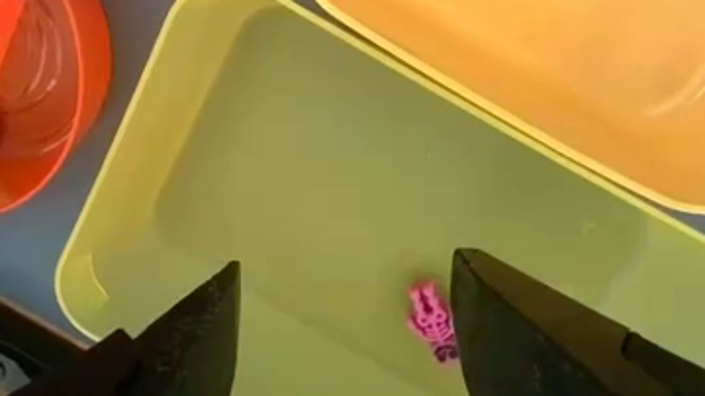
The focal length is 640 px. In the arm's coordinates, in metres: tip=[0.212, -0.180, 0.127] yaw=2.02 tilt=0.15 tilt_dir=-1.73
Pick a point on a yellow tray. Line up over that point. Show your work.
Yellow tray: pixel (286, 165)
Spot straight below the gripper: (344, 127)
Gap right in the picture ≈ -0.022 m
Gap up in the picture ≈ -0.016 m
Picture right, in the arm's axes = (cos(yaw), sin(yaw)) = (cos(2.02), sin(2.02)) = (-0.434, 0.901)
Picture up, in the arm's axes = (-sin(yaw), cos(yaw)) = (-0.901, -0.434)
Move = gap right · picture right + gap up · picture up = -0.022 · (-0.434, 0.901) + (-0.016) · (-0.901, -0.434) = (0.024, -0.013) m
Goal = tip + move = (0.212, -0.180) + (0.024, -0.013) = (0.236, -0.193) m
Distance to move = √(0.024² + (-0.013)²) = 0.027 m
Already lined up (within 0.02 m)? 0.027 ≥ 0.02, so no
